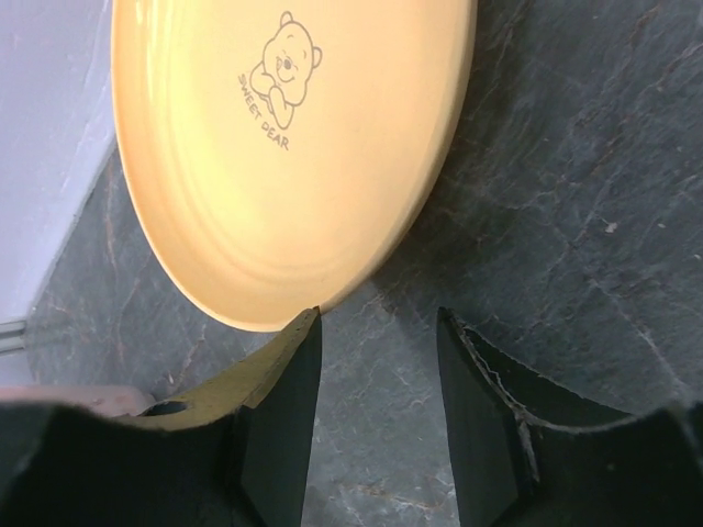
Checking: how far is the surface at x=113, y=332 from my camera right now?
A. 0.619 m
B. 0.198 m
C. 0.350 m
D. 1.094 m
C. 0.350 m
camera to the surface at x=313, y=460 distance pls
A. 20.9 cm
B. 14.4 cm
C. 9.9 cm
A. 20.9 cm
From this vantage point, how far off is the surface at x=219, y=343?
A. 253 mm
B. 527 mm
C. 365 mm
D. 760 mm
A. 253 mm
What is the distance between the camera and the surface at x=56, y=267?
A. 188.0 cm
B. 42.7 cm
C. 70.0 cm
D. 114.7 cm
B. 42.7 cm
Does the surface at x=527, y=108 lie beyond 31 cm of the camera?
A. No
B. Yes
A. No
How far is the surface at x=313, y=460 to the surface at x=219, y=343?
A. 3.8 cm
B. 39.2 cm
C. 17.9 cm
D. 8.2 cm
D. 8.2 cm
